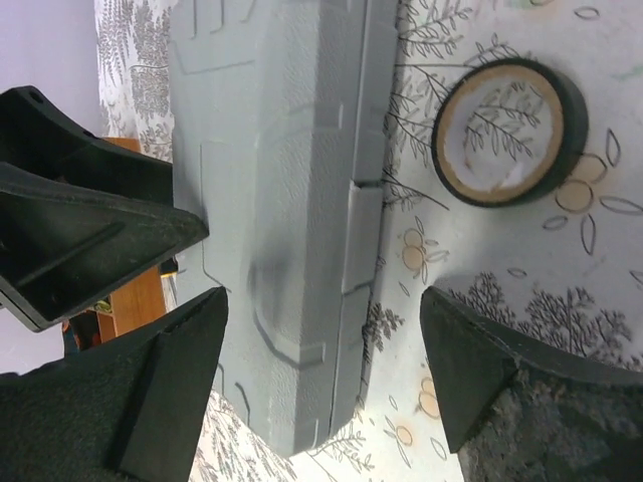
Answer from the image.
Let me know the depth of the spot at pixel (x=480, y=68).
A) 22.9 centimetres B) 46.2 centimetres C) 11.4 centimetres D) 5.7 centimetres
C
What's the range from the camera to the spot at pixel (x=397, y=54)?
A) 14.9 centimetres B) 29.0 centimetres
A
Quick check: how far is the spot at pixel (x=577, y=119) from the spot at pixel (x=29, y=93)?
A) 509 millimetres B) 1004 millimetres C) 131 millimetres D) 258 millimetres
D
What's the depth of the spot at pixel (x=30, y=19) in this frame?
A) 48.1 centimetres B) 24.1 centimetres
A
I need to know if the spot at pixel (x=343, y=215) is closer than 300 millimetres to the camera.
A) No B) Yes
B
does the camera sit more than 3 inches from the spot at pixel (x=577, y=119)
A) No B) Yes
B
